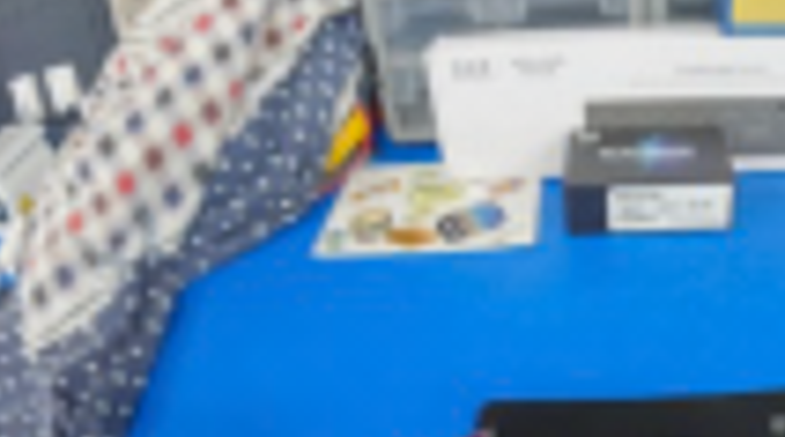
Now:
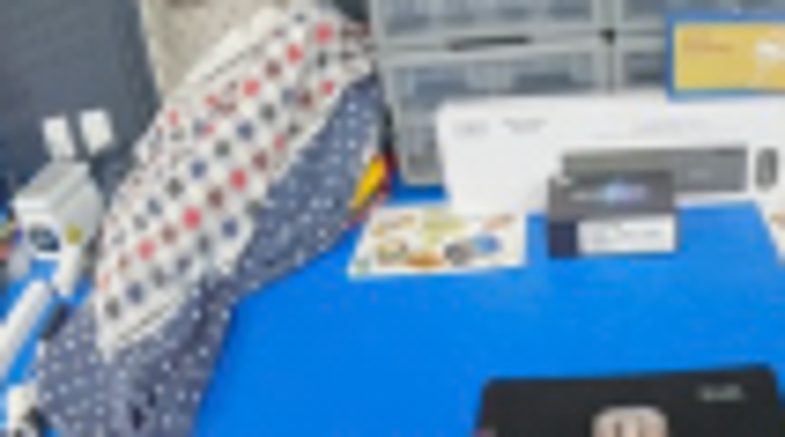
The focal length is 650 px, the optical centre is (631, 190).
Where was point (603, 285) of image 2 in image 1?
[639, 270]
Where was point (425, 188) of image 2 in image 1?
[416, 146]
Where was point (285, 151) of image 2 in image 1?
[242, 100]
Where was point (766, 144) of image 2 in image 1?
out of view
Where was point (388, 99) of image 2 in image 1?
[372, 38]
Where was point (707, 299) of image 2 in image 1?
[772, 293]
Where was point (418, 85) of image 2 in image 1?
[408, 17]
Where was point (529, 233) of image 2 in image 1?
[543, 202]
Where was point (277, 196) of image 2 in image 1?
[231, 155]
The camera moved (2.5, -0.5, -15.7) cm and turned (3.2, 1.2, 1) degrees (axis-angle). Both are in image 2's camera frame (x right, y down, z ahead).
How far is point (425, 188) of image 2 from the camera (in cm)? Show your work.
In image 1: (416, 146)
Lens distortion: too large to triangulate
Depth ≈ 86.1 cm
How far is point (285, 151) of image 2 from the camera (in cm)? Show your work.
In image 1: (242, 100)
Lens distortion: too large to triangulate
Depth ≈ 69.1 cm
